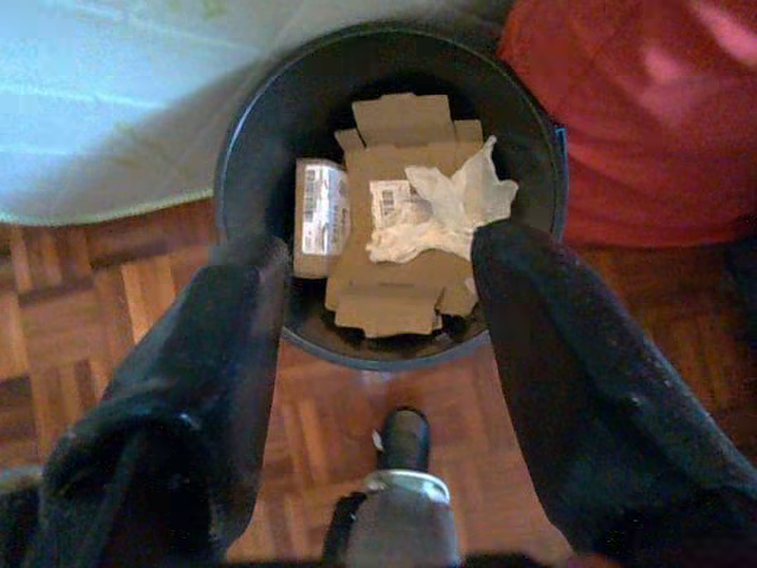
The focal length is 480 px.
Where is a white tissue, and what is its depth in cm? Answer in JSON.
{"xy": [468, 200], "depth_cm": 48.5}
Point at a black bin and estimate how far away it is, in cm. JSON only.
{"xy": [288, 121], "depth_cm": 45.4}
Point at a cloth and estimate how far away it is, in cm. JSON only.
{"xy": [647, 79], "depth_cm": 30.2}
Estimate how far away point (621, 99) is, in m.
0.326
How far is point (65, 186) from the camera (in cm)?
54.5
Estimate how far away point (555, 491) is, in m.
0.069
